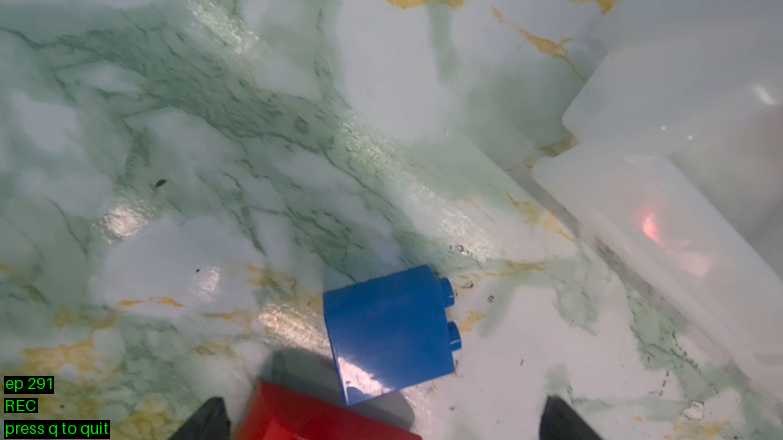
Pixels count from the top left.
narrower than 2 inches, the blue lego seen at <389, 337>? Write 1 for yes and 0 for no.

1

